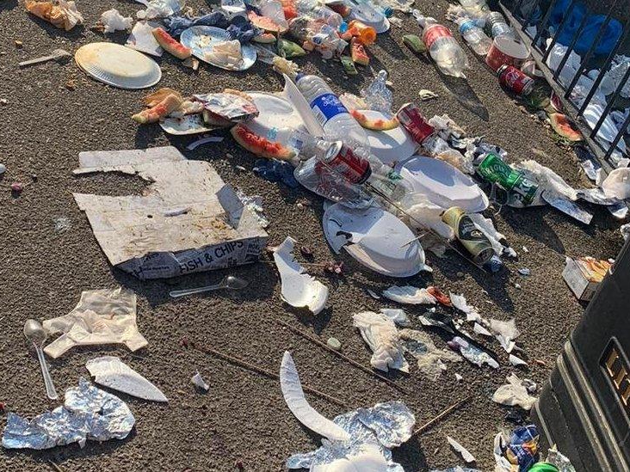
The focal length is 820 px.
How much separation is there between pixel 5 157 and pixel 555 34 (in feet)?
14.6

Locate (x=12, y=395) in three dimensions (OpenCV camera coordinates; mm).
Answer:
(-1125, 596, 3099)

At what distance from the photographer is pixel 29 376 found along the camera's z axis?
10.4ft

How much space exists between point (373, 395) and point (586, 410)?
894mm

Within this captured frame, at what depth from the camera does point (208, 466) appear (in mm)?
3076

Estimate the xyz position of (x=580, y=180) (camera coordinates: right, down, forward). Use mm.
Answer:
(1790, -377, 5471)

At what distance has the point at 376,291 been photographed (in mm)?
4069

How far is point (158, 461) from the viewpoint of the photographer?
120 inches

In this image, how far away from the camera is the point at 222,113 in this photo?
15.2ft

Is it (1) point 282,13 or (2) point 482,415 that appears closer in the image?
(2) point 482,415

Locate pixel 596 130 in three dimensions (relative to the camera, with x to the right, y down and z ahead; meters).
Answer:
(2.00, -0.75, 5.76)

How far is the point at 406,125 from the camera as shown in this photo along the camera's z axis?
5021mm

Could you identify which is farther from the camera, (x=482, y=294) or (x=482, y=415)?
(x=482, y=294)

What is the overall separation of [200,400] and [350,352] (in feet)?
2.48

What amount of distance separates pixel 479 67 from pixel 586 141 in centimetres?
108

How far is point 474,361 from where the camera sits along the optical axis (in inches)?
152

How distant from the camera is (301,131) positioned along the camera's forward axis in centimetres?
477

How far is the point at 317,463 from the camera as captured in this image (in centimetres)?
314

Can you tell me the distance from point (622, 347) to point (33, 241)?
2.56 m

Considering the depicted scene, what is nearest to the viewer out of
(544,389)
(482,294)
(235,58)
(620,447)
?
(620,447)

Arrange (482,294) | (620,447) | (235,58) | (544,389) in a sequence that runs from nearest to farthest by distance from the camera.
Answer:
(620,447) < (544,389) < (482,294) < (235,58)

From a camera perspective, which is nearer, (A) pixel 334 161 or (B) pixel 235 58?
(A) pixel 334 161

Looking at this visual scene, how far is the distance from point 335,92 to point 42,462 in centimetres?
330
